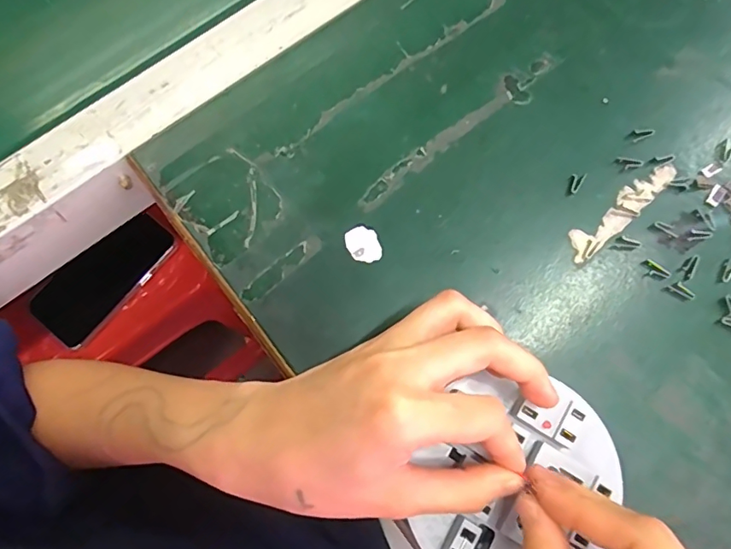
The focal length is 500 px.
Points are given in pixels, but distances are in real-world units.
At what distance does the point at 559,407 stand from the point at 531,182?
0.124 meters

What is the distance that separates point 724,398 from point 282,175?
0.865 feet

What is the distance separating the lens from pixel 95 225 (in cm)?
31.3

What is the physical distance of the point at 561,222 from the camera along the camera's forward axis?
0.280 meters

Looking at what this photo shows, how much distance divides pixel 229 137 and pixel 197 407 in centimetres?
14.8

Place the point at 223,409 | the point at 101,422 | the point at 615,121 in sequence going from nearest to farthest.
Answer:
the point at 223,409 → the point at 101,422 → the point at 615,121

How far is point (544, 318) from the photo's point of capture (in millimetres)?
270

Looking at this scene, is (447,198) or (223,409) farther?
(447,198)

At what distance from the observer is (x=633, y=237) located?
280mm

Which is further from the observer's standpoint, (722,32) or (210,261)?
(722,32)

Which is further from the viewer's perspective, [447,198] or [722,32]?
[722,32]

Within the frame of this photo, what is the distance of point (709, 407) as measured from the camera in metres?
0.260

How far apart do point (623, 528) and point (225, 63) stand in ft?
0.970

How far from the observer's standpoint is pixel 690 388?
26.3 cm

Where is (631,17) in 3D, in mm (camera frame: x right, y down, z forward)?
(167, -161, 314)

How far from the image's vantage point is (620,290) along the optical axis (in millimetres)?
273

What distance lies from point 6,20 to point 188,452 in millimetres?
503

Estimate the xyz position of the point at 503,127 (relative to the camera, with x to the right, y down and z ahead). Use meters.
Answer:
(0.080, -0.085, 0.293)

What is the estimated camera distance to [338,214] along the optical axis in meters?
0.278

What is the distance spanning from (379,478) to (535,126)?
0.214 m

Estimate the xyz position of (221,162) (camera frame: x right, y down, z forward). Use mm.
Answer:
(-80, -62, 280)

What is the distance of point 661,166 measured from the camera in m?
0.289

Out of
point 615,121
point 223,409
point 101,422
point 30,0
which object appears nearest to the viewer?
point 223,409
